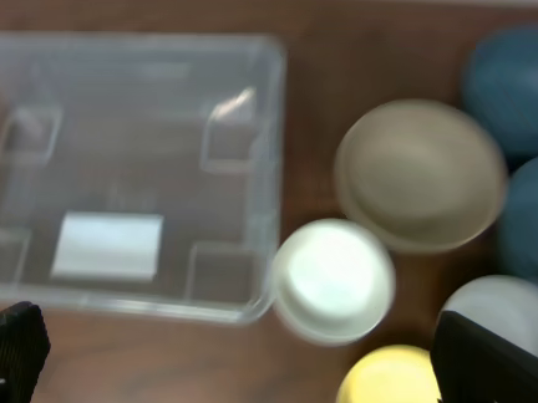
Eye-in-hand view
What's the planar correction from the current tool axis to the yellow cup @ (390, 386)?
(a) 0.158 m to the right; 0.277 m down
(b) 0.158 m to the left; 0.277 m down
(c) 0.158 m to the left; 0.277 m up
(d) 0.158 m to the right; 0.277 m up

a

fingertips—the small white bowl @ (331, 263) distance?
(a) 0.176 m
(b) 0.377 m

b

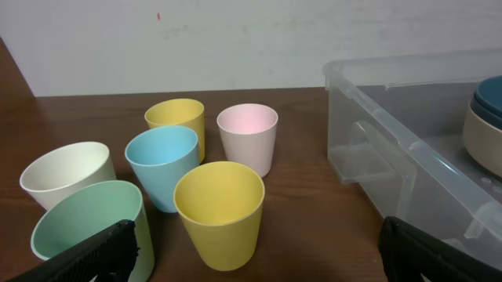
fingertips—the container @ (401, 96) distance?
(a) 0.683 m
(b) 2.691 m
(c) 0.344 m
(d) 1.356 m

c

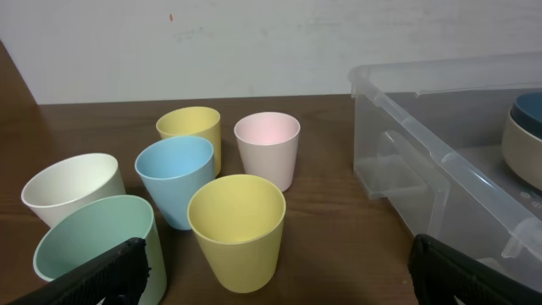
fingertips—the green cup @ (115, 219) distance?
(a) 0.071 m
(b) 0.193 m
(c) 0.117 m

b

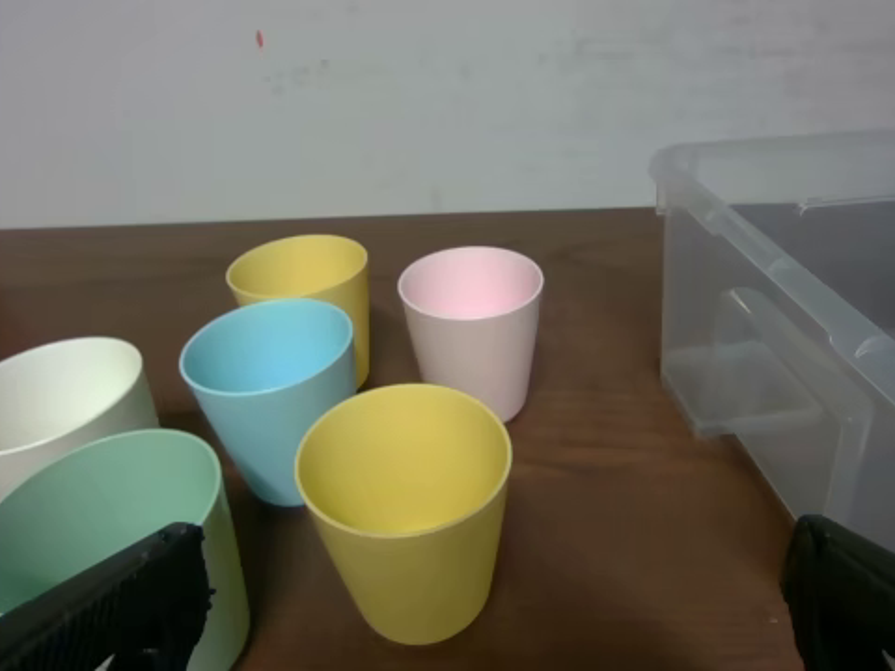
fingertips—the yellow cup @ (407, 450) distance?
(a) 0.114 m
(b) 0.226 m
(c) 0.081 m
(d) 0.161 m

d

